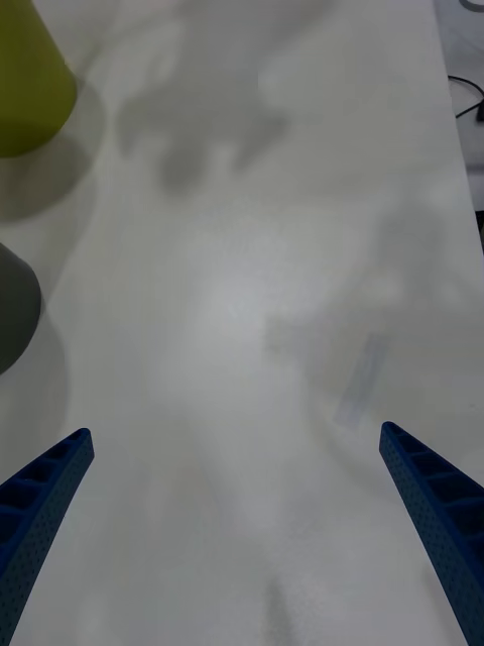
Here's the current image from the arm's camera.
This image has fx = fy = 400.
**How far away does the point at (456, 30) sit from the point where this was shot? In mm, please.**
Looks like 1354 mm.

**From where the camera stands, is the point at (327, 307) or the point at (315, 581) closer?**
It's the point at (315, 581).

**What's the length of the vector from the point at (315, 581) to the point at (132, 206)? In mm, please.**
About 393 mm, straight-line.

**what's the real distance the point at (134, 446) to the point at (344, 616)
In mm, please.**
Just about 207 mm.

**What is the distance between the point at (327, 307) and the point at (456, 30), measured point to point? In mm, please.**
1559 mm

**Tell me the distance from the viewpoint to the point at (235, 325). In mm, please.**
368 mm.

